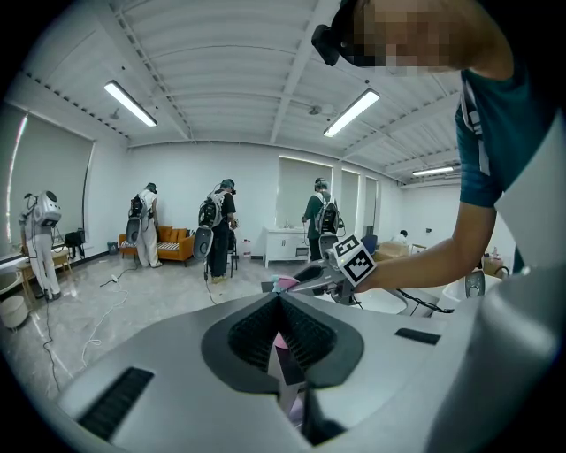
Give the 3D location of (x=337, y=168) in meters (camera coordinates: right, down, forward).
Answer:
(1.574, -1.717, 3.551)

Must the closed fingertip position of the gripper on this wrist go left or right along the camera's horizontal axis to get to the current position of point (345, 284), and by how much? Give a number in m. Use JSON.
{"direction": "right", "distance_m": 0.124}

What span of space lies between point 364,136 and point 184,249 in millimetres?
4536

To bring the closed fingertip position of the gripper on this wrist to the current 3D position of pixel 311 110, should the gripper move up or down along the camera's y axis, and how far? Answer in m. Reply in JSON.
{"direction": "up", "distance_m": 1.695}

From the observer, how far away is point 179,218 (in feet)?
8.90

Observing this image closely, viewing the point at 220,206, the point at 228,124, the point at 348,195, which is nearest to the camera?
the point at 220,206

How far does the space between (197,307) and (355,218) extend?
440.3cm

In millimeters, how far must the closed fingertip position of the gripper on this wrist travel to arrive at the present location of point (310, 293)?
194

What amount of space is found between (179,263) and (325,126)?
13.776 ft

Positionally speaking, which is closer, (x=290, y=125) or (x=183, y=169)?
(x=290, y=125)

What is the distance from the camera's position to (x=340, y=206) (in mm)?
3734

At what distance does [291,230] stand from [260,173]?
1.58 metres

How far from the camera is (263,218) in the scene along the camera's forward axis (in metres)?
3.23

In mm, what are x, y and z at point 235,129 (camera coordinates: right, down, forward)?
(-1074, -2204, 2516)

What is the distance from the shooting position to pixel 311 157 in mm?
3355

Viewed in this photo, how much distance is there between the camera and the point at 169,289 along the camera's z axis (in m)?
1.50

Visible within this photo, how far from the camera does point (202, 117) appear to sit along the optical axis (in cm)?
195.6

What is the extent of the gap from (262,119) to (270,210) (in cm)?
200.6

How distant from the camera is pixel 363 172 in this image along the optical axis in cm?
374.6

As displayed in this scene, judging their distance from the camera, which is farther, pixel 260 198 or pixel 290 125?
pixel 260 198

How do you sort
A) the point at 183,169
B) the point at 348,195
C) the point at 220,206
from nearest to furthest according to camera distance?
1. the point at 220,206
2. the point at 183,169
3. the point at 348,195

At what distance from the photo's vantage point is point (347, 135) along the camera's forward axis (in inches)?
97.67

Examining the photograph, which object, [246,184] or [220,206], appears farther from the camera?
[246,184]

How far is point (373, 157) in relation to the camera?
10.498ft

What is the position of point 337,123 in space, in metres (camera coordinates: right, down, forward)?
(0.847, -1.633, 1.697)

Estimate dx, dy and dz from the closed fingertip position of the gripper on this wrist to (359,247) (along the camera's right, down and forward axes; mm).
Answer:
(144, -13, 134)

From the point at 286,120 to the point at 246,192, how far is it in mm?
1786
